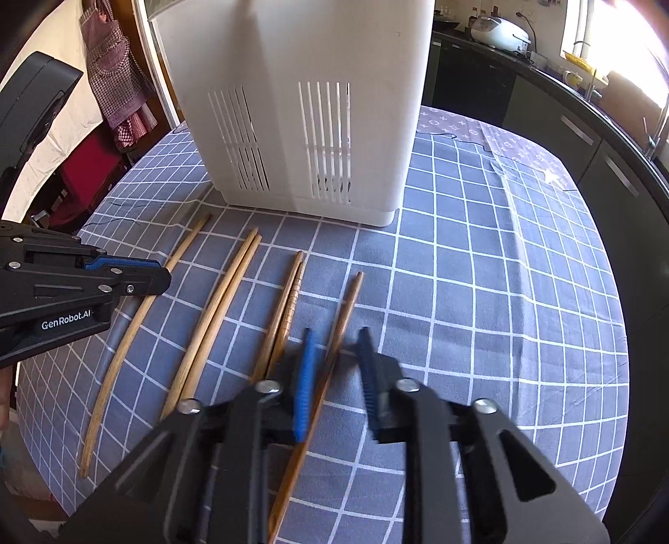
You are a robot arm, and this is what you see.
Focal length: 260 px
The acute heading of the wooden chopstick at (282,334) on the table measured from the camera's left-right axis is 77 deg.
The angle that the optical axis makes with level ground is 58 deg.
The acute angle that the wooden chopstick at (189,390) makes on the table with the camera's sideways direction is 65 deg.
